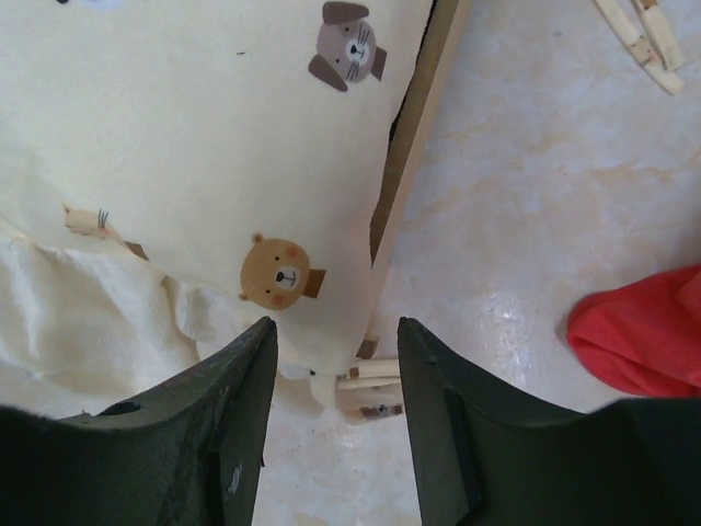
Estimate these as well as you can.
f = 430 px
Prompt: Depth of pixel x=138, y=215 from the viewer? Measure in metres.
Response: ~0.142 metres.

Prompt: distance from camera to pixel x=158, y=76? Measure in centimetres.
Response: ~13.7 centimetres.

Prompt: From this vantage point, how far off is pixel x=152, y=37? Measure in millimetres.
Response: ~136 millimetres.

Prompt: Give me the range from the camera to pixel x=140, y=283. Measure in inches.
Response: ~7.4 inches.

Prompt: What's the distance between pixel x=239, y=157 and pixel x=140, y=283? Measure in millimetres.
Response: ~86 millimetres.

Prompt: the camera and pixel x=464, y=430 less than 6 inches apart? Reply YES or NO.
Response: YES.

